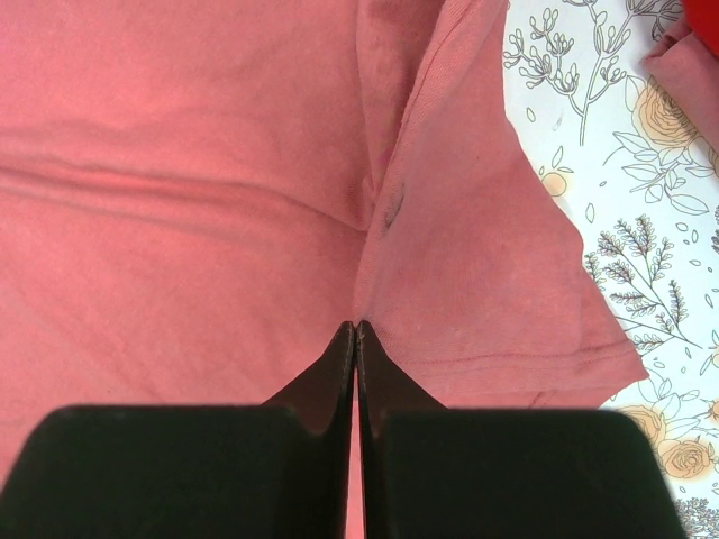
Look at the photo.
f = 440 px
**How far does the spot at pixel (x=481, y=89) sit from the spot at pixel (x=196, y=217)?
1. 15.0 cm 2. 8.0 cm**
1

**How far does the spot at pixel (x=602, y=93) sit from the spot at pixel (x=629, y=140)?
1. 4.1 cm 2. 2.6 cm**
2

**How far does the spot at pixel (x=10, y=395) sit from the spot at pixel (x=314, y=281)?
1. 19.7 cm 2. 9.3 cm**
1

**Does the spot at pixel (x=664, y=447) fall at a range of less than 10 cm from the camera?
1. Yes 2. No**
2

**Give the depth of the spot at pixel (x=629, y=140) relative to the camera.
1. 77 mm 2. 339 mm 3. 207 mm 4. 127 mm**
3

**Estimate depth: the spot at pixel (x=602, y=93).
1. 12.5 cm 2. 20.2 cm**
2

